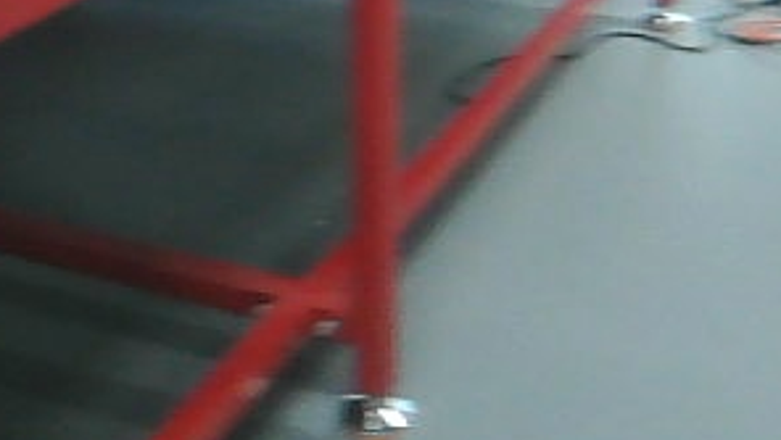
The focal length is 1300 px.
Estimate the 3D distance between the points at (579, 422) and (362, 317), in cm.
28.6
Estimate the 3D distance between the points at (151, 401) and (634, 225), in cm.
77.0
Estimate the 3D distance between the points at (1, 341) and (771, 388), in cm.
98.9
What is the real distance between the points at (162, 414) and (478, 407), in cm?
37.9
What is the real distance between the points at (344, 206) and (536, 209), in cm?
30.4
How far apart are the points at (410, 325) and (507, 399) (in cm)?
22.9
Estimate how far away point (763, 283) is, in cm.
176.3
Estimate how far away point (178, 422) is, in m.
1.530
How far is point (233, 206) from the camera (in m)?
2.048
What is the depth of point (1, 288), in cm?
180.5
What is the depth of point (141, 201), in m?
2.048
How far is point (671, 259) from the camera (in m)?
1.828
